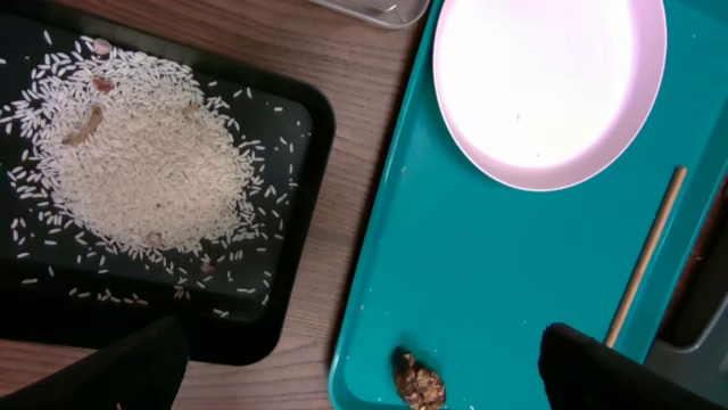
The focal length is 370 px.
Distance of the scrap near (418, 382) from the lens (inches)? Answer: about 11.4 in
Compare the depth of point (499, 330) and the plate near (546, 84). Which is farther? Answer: point (499, 330)
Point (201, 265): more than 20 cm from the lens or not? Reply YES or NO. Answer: YES
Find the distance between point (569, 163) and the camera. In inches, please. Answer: about 11.6 in
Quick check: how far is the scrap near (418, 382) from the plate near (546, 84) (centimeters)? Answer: about 25.1 cm
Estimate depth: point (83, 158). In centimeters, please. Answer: about 22.8 cm
